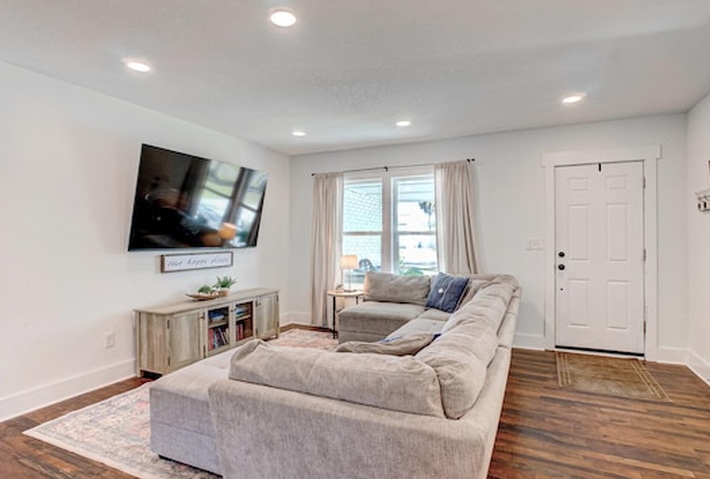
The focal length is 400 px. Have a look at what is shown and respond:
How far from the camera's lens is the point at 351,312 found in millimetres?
4351

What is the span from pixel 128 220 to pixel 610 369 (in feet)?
15.7

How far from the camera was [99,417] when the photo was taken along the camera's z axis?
2796mm

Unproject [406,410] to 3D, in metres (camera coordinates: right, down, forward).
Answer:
(0.17, 0.57, 1.32)

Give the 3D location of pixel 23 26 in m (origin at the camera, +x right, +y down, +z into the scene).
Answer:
(-1.90, -1.22, 2.30)

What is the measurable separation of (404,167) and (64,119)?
359cm

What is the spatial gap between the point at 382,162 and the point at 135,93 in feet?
9.75

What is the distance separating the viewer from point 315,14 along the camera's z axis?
85.3 inches

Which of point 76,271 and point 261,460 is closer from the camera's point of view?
point 261,460

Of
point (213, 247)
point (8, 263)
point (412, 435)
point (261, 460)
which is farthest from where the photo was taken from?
point (213, 247)

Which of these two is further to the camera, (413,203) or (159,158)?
(413,203)

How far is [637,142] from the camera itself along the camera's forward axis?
4.14 metres

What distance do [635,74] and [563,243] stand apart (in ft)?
6.28

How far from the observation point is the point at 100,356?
3.44 m

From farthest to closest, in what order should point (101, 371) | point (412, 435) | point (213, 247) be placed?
point (213, 247) → point (101, 371) → point (412, 435)

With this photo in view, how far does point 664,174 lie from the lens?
4054 mm

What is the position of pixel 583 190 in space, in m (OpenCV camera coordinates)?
(2.52, -0.53, 4.35)

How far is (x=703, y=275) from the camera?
3.60 m

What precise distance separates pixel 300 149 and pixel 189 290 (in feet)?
7.94

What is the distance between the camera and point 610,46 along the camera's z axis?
2.57 m

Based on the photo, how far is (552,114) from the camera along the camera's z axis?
398 cm

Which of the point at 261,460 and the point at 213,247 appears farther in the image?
the point at 213,247

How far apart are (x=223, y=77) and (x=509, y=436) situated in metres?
3.25
